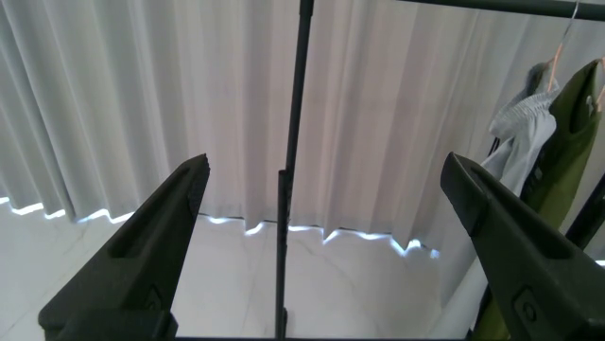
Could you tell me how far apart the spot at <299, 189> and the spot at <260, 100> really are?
The spot at <260, 100> lies at a distance from the spot at <299, 189> of about 0.50 m.
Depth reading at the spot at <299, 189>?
The spot at <299, 189> has a depth from the camera of 1.59 m.
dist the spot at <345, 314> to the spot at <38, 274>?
The spot at <345, 314> and the spot at <38, 274> sit about 1.30 m from each other.
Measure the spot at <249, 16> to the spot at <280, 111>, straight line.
The distance from the spot at <249, 16> to the spot at <280, 111> is 0.41 m.
